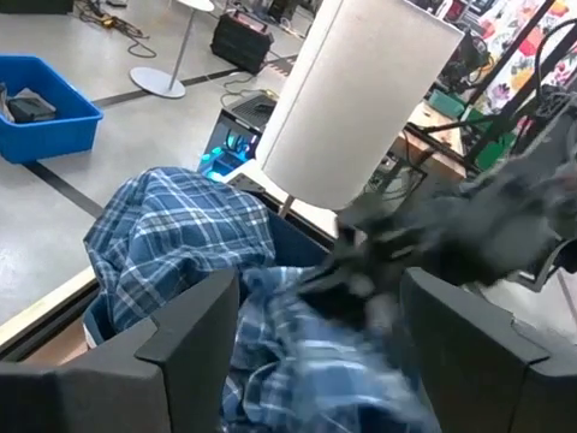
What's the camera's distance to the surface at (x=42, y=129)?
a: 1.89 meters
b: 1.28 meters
a
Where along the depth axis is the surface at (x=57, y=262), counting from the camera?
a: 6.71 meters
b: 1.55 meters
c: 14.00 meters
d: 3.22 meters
b
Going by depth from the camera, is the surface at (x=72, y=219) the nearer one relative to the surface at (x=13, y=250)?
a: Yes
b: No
b
